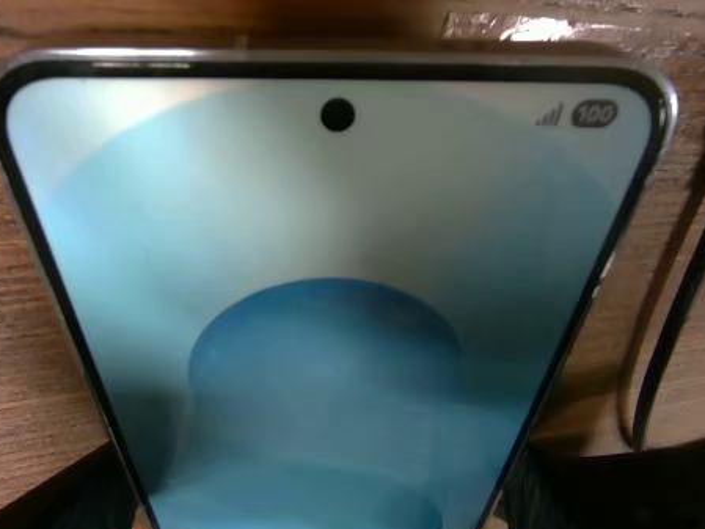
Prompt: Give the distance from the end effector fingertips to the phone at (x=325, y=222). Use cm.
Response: 5.4

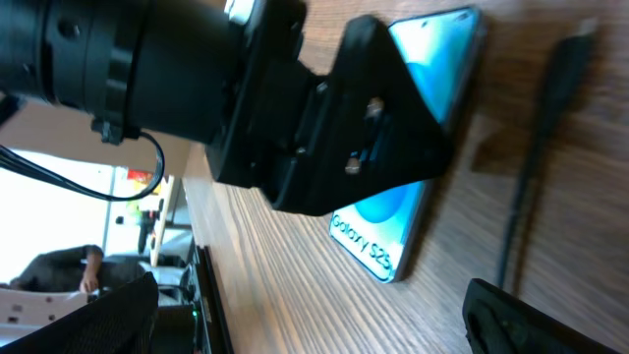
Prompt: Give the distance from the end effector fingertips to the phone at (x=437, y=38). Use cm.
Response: 14.1

